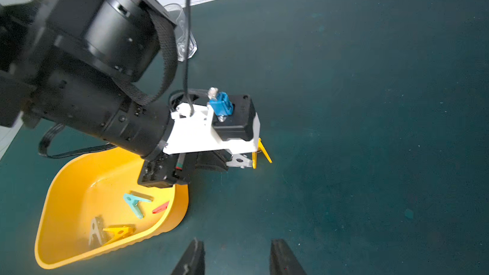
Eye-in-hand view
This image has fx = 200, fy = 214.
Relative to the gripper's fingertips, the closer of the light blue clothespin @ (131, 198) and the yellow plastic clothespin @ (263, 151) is the yellow plastic clothespin.
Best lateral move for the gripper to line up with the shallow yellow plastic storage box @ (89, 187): left.
